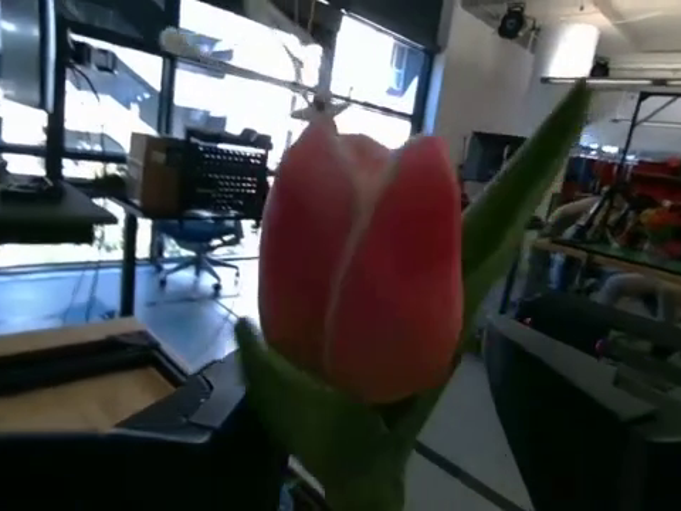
In the real scene, the point at (x=186, y=312) and the point at (x=197, y=332) are separated by 1.1 ft, point to point.
In the real scene, the point at (x=385, y=43) and the point at (x=75, y=297) are separated by 11.5 ft, point to point.
In the real scene, the point at (x=670, y=171) and the point at (x=355, y=325) are separated by 12.4 ft, point to point.
The distance from the camera to the point at (x=197, y=332) comes out to 9.5 ft.
The camera sees the point at (x=75, y=297) at a depth of 9.9 ft.
